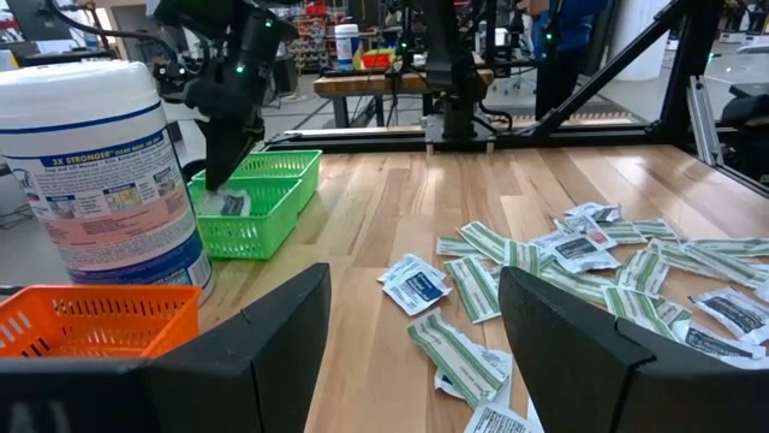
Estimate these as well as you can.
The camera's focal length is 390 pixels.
How far must the fingertips go to be at the tall white tub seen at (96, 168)? Round it. Answer in a sentence.
Answer:
I'd put it at 11 in.
